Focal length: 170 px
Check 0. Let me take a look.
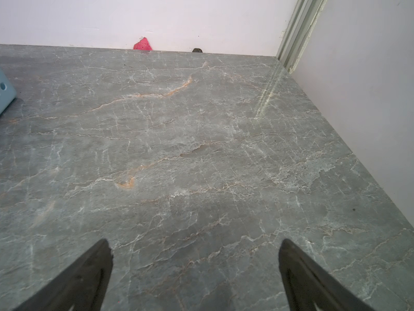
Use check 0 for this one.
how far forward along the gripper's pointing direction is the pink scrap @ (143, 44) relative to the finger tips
13.9 inches

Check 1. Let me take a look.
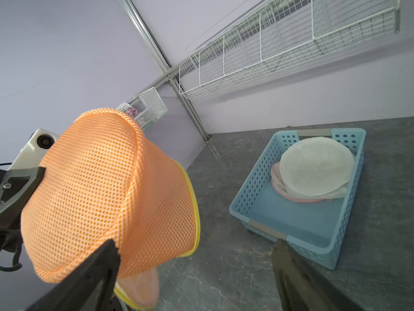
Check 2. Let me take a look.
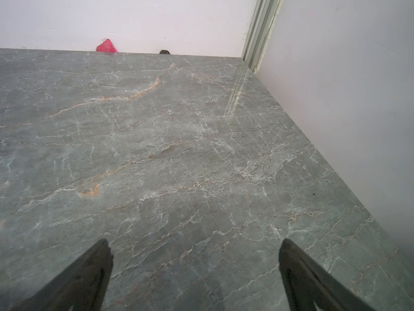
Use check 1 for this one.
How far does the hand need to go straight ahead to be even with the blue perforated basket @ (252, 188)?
12.8 inches

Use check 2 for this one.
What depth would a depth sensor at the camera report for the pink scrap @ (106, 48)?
13.8 inches

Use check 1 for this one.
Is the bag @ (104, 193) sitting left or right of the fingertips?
left

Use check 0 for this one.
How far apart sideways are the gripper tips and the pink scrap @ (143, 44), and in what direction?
left: 4.3 inches

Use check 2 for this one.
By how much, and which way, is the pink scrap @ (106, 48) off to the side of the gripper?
left: 7.0 inches

